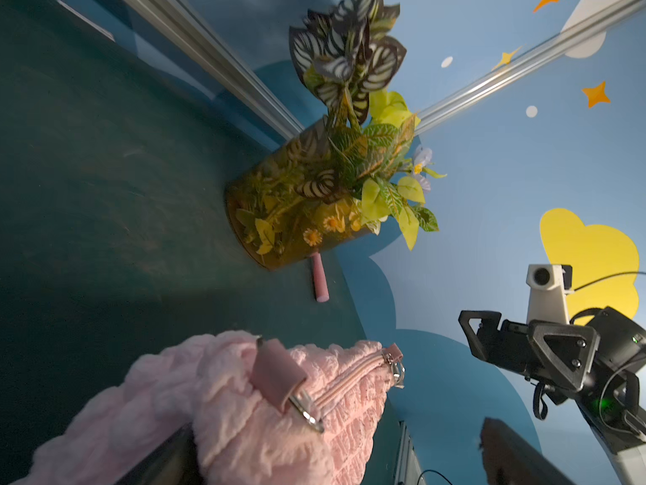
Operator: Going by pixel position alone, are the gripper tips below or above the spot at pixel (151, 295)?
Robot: below
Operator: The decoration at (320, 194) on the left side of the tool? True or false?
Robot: true
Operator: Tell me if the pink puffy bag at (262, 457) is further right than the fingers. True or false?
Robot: false
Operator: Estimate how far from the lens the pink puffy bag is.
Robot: 7.9 cm
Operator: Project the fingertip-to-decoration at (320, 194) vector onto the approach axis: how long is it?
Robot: 26.7 cm
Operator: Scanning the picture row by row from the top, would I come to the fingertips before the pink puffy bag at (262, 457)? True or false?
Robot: true
